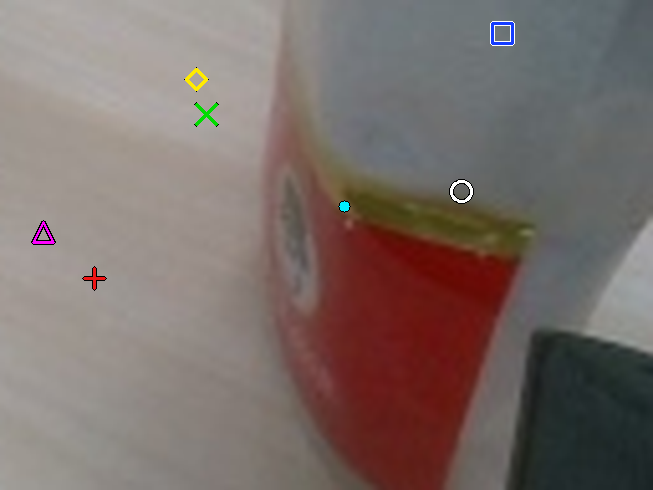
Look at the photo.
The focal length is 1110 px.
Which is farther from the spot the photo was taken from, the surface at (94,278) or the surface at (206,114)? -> the surface at (206,114)
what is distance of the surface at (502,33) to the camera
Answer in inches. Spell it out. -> five inches
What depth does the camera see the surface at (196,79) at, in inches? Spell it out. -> ten inches
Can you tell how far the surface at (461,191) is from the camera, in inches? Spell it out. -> five inches
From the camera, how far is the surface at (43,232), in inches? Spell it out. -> nine inches
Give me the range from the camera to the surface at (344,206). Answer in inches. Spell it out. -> six inches
